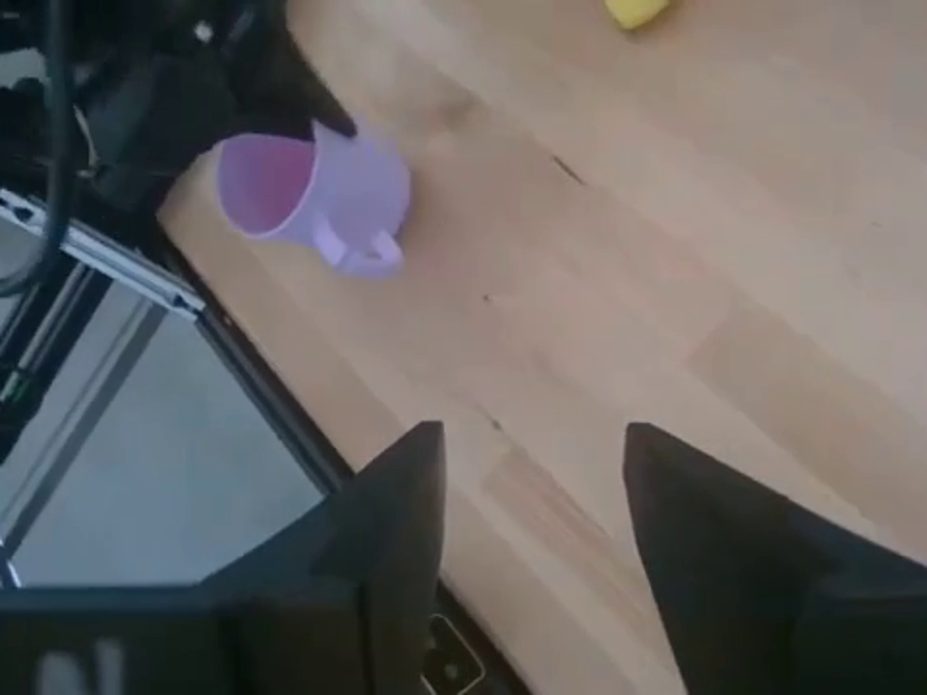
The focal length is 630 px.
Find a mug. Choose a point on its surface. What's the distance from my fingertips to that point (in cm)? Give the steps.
Where the fingertips would meet: at (551, 456), depth: about 10.9 cm
Mug: at (317, 194), depth: about 33.9 cm
Forward = object depth - fingertip depth = 33.9 - 10.9 = 23.0 cm
Right of the fingertips: about -10.5 cm
Down from the fingertips: about -10.3 cm
Straight-line distance = sqrt(forward^2 + right^2 + down^2) = sqrt(23.0^2 + (-10.5)^2 + (-10.3)^2) = 27.3 cm
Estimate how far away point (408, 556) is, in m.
0.073
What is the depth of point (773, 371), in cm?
31.0
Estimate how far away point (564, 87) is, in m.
0.378
